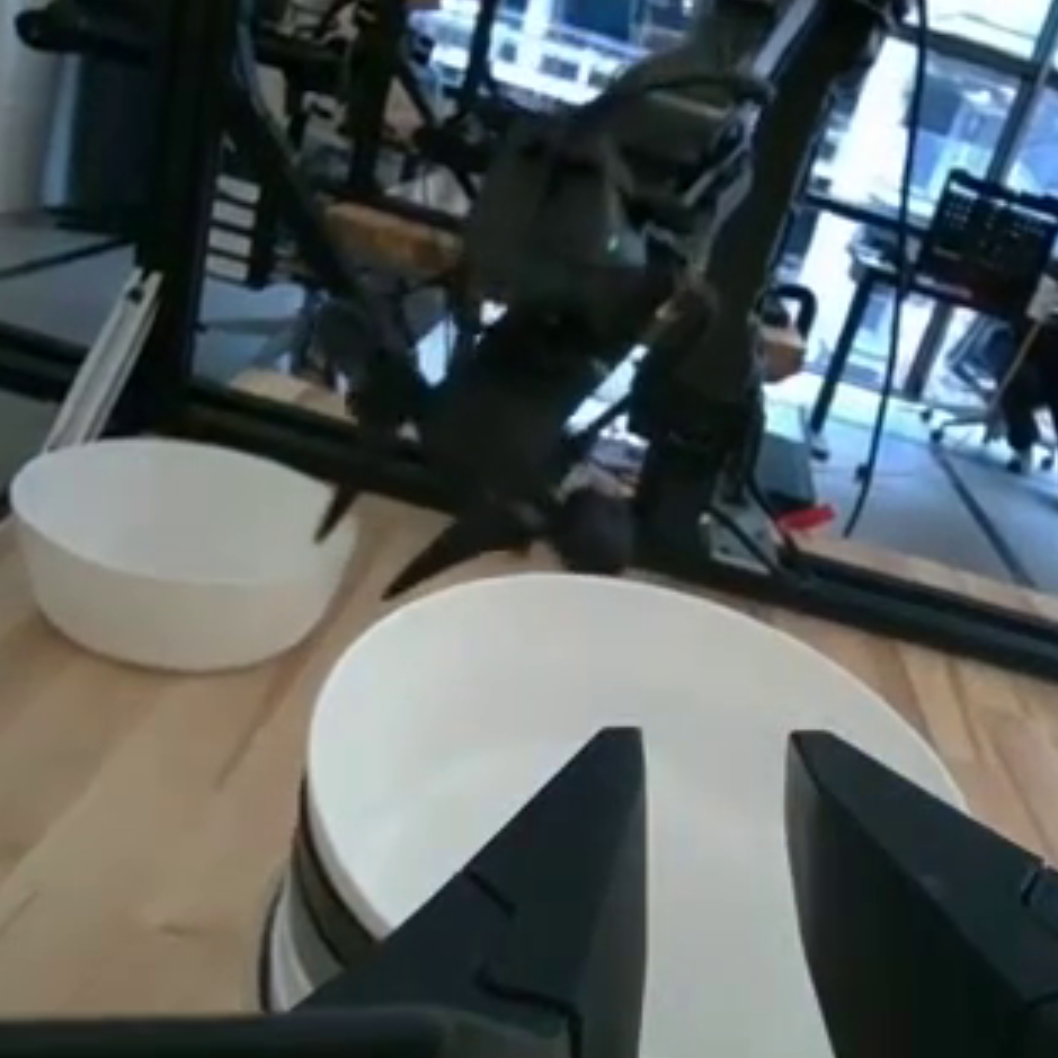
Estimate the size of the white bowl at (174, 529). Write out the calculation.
True size ≈ 14.2 cm
Opposite edges: (25, 556), (349, 556)
Apparent size = 349 - 25 = 324 px
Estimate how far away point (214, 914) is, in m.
0.387
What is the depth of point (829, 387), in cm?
426.3
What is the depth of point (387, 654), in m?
0.246
